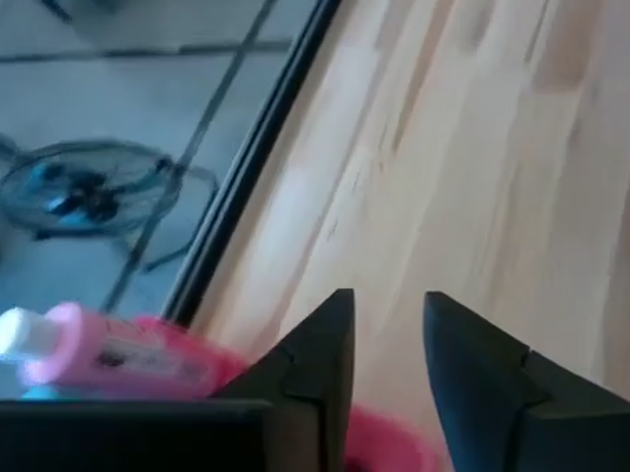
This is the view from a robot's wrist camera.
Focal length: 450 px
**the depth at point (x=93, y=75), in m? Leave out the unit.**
2.899

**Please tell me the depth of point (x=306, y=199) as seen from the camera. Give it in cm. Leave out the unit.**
41.3

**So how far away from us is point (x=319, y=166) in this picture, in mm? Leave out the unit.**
423

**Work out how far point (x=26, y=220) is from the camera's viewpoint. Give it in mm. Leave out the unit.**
1518

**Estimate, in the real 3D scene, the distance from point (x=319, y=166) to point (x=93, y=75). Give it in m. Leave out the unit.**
2.987

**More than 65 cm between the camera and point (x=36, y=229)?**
Yes

